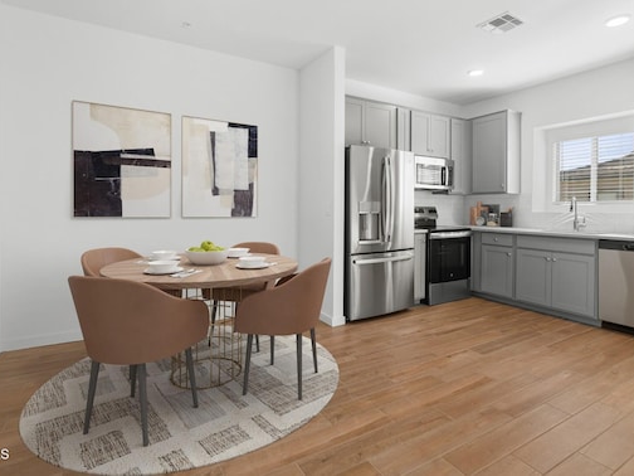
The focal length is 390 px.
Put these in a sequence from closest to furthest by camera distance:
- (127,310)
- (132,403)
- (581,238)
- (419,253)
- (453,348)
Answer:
(127,310) < (132,403) < (453,348) < (581,238) < (419,253)

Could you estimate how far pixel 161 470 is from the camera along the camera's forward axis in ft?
5.83

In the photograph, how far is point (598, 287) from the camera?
152 inches

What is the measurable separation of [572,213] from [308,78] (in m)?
3.56

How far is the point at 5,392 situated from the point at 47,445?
0.87 meters

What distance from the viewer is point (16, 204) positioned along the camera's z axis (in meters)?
3.28

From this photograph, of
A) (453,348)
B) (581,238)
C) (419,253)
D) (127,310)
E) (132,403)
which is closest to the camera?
(127,310)

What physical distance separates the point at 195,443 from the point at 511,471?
4.92 ft

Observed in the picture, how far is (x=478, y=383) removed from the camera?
2.64 m

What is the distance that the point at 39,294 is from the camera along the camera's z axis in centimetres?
338

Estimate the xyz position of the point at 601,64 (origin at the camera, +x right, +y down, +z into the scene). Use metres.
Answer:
(3.17, -1.93, 4.25)

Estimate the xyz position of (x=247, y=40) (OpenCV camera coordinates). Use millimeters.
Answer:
(-669, -1900, 3804)

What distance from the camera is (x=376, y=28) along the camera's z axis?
11.6 feet

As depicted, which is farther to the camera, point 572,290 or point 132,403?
point 572,290

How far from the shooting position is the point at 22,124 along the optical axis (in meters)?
3.26

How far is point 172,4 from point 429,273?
12.5 feet

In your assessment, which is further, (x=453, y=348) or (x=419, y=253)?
(x=419, y=253)

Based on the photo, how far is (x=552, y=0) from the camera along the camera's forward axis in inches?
119

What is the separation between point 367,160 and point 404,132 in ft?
3.80

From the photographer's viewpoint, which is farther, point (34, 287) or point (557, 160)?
point (557, 160)

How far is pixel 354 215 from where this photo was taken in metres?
4.06

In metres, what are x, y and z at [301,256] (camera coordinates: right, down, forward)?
(-0.18, 0.21, 4.58)

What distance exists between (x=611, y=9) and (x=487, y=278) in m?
3.07
